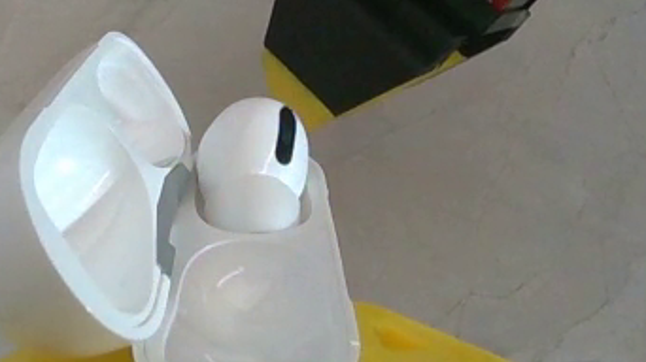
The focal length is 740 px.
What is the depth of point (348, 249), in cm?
31.3
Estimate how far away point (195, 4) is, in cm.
40.3
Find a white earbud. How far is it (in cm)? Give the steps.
Pixel: (254, 155)
Endpoints: (197, 164), (308, 164)
Span in pixels = 308 - 197 = 111 px
Physical span ~ 1.5 cm
Depth = focal length * physical span / span in pixels = 740 * 1.5 / 111 = 10.0 cm
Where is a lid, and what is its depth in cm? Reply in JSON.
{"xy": [76, 268], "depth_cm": 6.0}
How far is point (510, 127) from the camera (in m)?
0.380
